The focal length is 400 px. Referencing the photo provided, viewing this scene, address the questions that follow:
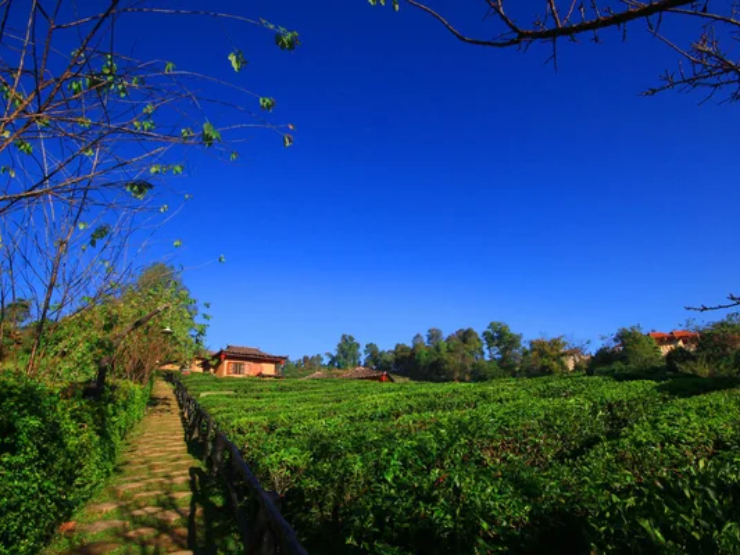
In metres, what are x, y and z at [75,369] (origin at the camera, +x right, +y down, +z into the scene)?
(-6.01, 1.89, 8.12)

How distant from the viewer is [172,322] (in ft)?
48.0

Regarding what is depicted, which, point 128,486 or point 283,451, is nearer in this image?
point 283,451

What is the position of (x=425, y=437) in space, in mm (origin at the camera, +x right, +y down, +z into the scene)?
(726, 2106, 5212)

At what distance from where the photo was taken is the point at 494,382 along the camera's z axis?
2559 centimetres

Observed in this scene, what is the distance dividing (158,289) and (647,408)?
51.3 ft

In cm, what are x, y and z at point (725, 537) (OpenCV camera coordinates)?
(176, 129, 197)

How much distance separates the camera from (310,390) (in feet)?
96.5

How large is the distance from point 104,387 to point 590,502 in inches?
339

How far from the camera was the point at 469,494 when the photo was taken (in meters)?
3.37

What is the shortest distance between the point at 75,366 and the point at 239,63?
27.5 feet

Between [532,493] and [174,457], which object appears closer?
[532,493]

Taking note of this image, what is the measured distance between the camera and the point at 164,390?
98.9ft

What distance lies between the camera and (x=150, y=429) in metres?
13.6

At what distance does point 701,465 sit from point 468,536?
6.79 ft

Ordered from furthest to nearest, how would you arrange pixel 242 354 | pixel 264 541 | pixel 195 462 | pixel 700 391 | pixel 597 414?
pixel 242 354
pixel 700 391
pixel 597 414
pixel 195 462
pixel 264 541

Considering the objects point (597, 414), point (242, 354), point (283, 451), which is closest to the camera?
point (283, 451)

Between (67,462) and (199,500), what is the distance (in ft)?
7.01

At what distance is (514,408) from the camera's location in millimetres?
9228

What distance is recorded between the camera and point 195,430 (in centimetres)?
1089

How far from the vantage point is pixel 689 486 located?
2.83 meters

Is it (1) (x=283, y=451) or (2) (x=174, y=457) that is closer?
(1) (x=283, y=451)

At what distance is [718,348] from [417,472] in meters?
40.9
